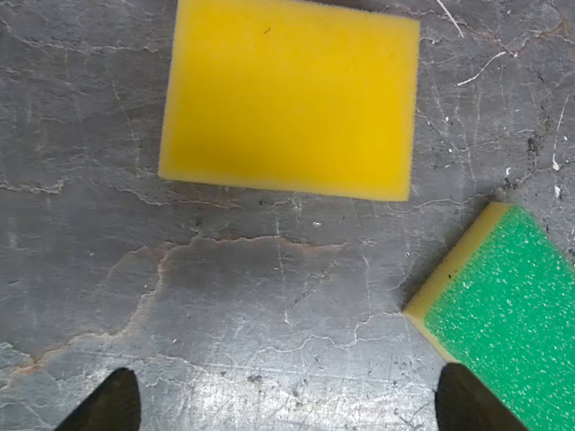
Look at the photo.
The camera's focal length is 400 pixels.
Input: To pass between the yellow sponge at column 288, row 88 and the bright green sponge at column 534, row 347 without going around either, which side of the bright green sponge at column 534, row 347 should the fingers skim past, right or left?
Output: Left
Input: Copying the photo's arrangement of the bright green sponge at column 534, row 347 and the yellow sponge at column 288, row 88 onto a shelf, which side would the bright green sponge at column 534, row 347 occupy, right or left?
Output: Right
